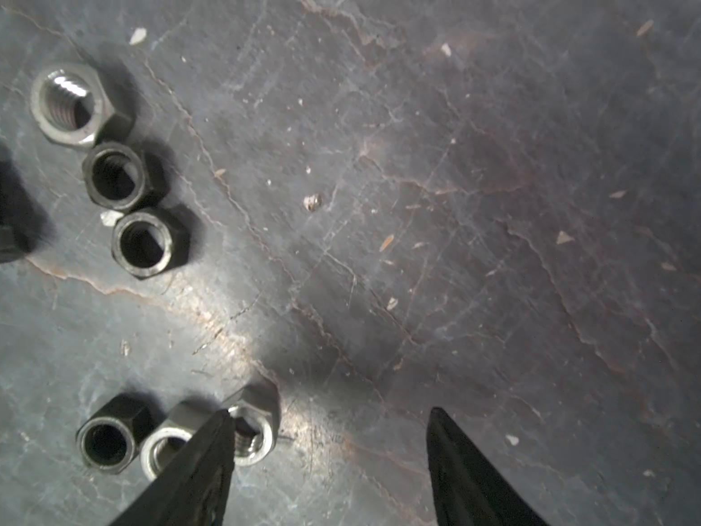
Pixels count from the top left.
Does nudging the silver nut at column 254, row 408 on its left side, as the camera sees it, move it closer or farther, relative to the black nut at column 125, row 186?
Farther
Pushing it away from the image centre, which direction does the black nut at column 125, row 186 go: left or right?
Left
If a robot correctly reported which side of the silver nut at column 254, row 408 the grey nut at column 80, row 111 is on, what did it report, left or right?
Left
